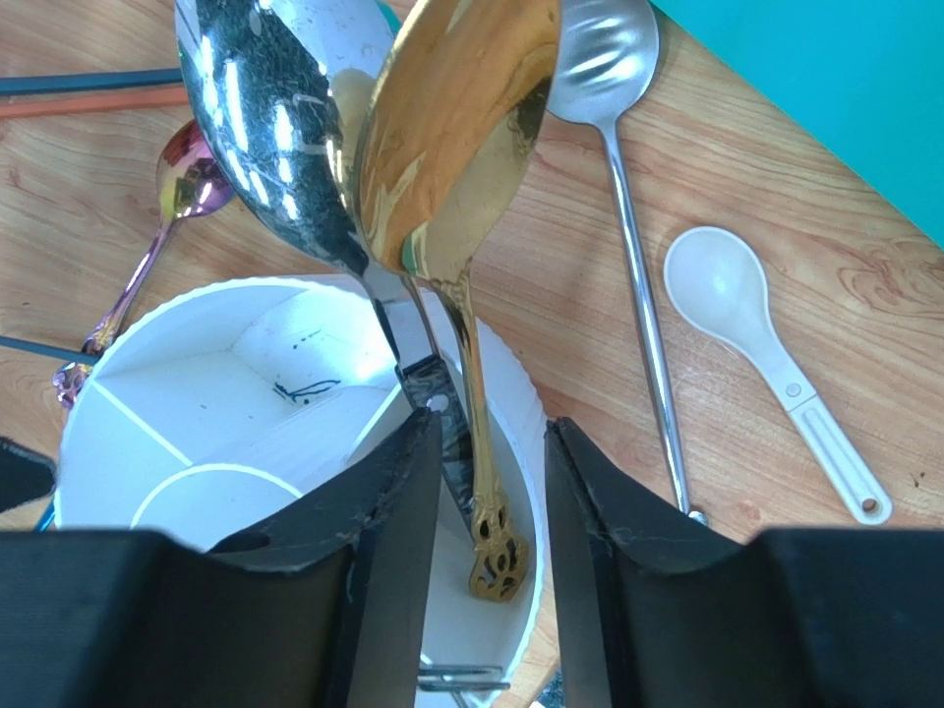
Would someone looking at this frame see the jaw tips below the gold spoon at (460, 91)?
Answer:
yep
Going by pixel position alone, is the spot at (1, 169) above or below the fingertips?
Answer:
above
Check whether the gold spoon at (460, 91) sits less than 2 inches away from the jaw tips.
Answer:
nope
